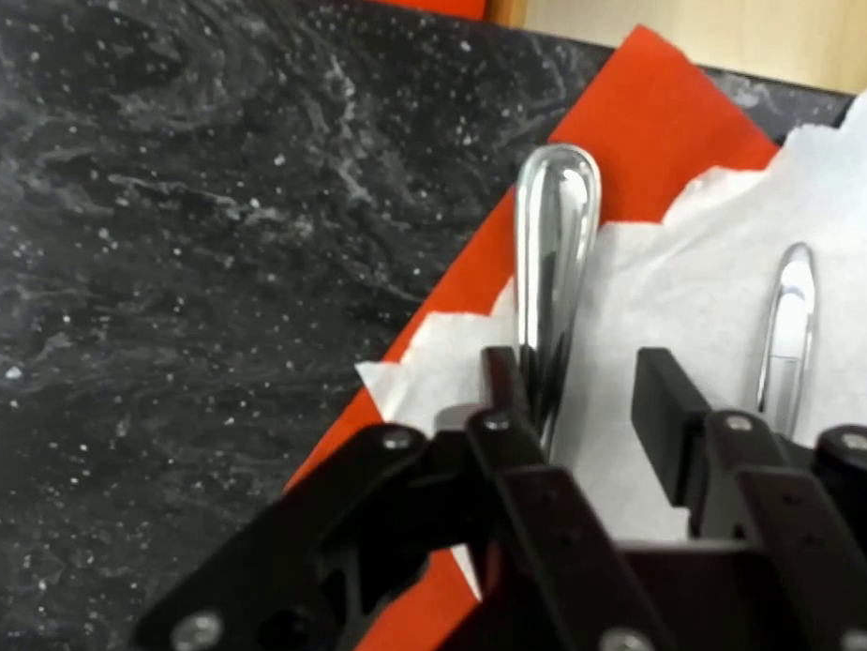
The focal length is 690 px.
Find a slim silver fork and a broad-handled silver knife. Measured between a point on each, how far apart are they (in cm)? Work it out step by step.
Slim silver fork: pixel (789, 313), depth ≈ 18.3 cm
Broad-handled silver knife: pixel (556, 230), depth ≈ 16.9 cm
Difference in the image plane ≈ 6.7 cm
Depth difference = 18.3 − 16.9 = 1.4 cm
Distance = √(difference in the image plane² + depth difference²) = √(6.7² + 1.4²) = 6.8 cm
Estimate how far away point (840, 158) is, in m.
0.184
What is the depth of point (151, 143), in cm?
16.7
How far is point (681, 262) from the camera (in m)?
0.181
